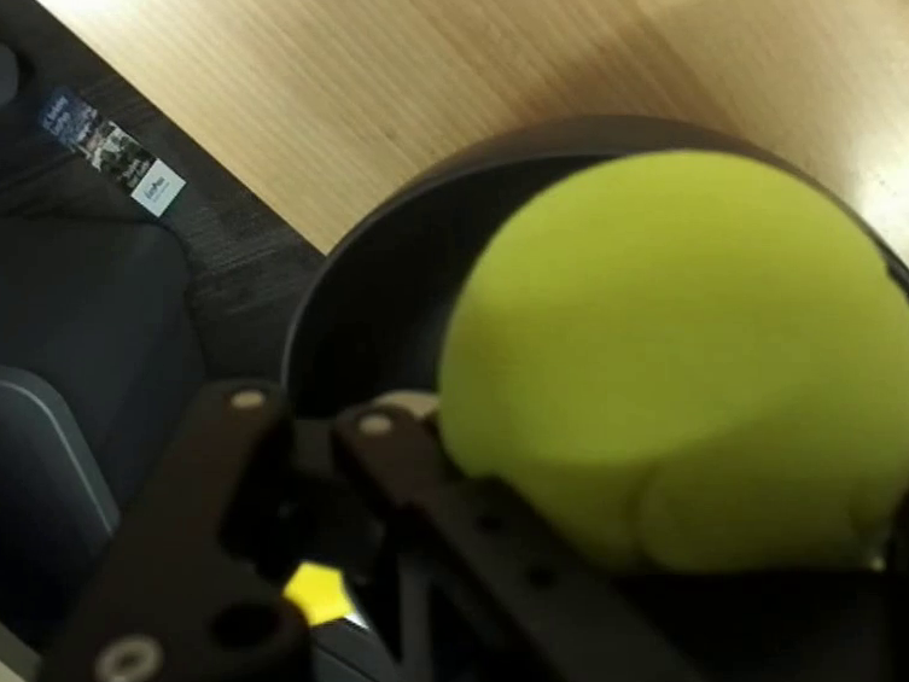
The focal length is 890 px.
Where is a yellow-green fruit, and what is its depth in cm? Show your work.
Pixel: (683, 361)
Edge pixels: (685, 151), (685, 570)
Size in pixels = 570 - 151 = 419 px
True size: about 5.3 cm
Depth = focal length * true size / size in pixels = 890 * 5.3 / 419 = 11.3 cm
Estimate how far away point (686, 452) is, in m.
0.101
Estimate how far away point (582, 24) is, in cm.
23.5
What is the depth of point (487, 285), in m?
0.115
